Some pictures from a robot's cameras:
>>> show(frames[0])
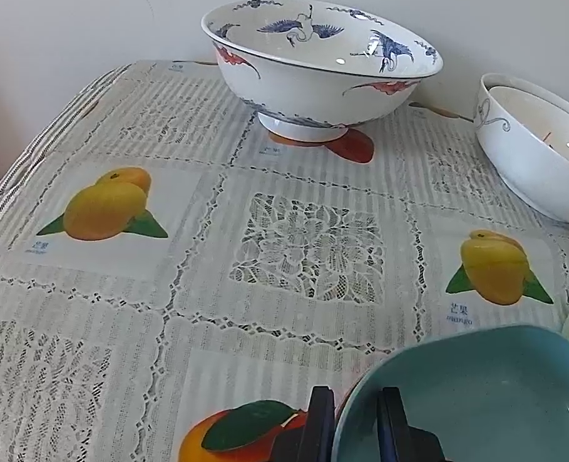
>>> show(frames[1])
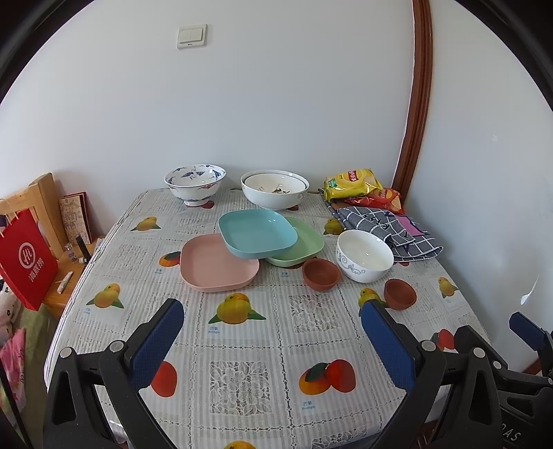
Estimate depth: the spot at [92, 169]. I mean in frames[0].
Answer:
About 0.247 m.
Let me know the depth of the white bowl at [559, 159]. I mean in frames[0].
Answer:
Its depth is about 0.215 m.
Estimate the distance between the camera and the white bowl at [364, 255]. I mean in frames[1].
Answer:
The depth is 0.428 m.
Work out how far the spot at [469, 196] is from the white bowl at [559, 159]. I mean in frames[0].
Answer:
Looks like 0.080 m.
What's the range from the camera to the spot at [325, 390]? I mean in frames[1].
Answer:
The depth is 0.228 m.
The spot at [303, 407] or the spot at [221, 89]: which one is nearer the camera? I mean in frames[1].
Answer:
the spot at [303, 407]
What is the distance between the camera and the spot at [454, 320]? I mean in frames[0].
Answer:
The camera is 0.191 m from the spot at [454, 320].
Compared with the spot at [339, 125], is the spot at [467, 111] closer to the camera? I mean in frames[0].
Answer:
No.
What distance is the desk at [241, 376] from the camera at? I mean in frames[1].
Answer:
Roughly 0.238 m from the viewpoint.
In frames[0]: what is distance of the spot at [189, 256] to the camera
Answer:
The spot at [189, 256] sits about 0.203 m away.
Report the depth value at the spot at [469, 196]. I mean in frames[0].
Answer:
The spot at [469, 196] sits about 0.276 m away.
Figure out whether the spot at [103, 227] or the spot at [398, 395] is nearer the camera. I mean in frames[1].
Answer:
Closer: the spot at [398, 395]
